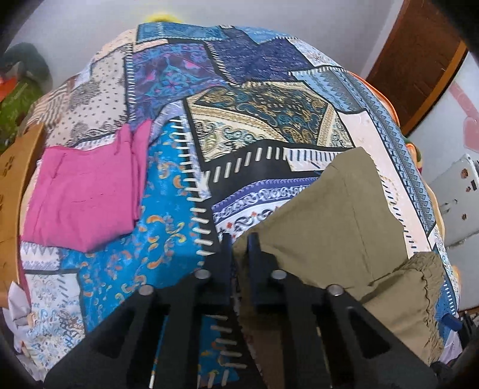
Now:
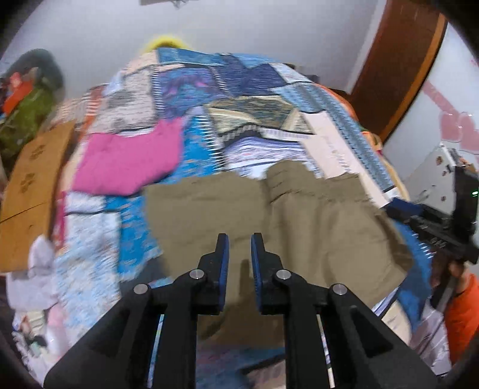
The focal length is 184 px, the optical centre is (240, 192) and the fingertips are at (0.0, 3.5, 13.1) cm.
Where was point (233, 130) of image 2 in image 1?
[231, 156]
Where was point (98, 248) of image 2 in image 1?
[63, 323]
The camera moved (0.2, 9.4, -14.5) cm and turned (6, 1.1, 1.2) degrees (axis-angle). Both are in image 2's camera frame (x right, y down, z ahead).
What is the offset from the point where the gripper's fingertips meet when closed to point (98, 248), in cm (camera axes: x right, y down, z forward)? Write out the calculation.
In image 1: (63, 323)
Lens distortion: too large to triangulate
Estimated depth: about 22.2 cm
Right of the camera: about -23.2 cm
Down from the camera: about 9.0 cm
From the fingertips = (right, down, depth) - fingertips = (-23.2, 9.0, 22.2) - (0.0, 3.5, 13.1) = (-23.2, 5.5, 9.1) cm
Between the fingers? no
